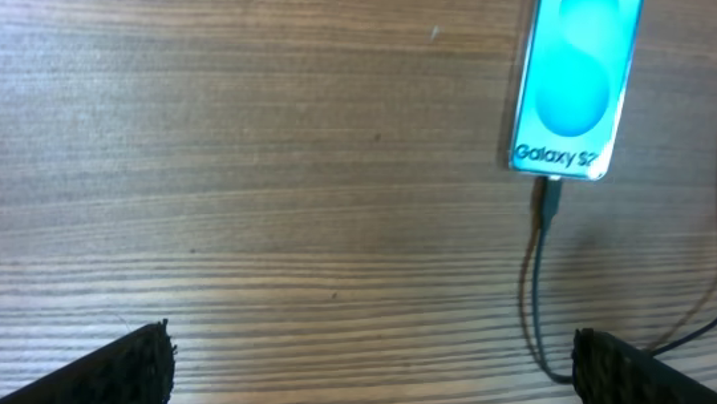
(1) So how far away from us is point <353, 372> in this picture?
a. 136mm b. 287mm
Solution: b
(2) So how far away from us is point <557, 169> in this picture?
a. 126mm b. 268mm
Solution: b
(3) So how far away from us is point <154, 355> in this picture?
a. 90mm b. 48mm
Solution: a
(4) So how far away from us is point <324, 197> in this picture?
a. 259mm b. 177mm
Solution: a
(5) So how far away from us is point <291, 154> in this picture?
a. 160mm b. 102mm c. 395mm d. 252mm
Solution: d
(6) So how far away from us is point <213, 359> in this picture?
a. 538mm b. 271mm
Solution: b
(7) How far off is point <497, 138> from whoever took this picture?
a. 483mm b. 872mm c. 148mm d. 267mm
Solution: d
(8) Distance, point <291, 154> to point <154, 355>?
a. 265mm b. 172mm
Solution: b
